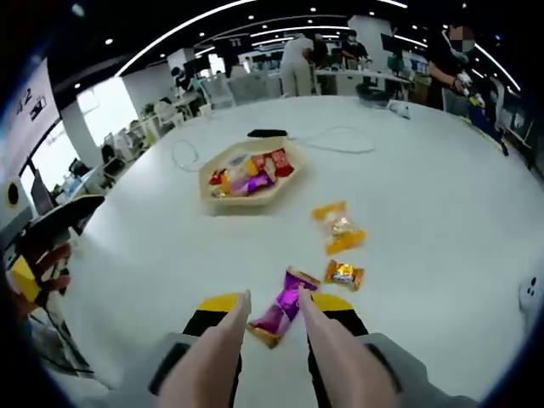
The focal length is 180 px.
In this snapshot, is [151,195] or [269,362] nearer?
[269,362]

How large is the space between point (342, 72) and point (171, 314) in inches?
111.44

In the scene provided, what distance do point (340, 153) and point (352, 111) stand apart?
335mm

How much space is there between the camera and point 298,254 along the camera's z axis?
0.22m

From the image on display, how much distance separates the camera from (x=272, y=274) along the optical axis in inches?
8.01

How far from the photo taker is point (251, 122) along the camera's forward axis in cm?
58.9

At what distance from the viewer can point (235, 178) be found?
310mm

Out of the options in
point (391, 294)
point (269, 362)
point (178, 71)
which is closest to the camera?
point (269, 362)

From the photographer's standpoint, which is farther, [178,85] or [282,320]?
[178,85]

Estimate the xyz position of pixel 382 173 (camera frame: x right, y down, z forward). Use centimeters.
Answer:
(19.9, -6.8, 28.8)

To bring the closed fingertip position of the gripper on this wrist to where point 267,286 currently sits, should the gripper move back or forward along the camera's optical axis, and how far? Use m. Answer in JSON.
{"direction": "forward", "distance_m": 0.067}

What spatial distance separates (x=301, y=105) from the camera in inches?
25.73

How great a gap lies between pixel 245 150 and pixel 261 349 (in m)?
0.38

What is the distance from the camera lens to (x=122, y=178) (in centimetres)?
56.9

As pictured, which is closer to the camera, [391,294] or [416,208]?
[391,294]

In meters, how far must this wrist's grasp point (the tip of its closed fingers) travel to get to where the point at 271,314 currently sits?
0.06

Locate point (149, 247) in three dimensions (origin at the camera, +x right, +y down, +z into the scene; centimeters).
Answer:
(-23.1, 6.8, 26.6)

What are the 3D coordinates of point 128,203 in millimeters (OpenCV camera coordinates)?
(-429, -20, 399)

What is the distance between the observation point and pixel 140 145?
3.22 meters

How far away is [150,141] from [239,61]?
8.900 feet

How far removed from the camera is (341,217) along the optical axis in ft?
0.73

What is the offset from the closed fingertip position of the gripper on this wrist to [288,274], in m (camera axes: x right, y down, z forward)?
(0.003, 0.015, 0.061)

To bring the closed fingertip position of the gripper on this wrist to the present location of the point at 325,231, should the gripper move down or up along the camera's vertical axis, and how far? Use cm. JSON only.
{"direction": "up", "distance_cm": 2.7}

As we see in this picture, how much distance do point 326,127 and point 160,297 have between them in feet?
1.78

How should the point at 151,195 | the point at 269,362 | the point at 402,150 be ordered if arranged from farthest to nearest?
the point at 151,195 → the point at 402,150 → the point at 269,362

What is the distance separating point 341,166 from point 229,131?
1.382ft

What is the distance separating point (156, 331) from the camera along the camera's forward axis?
161 mm
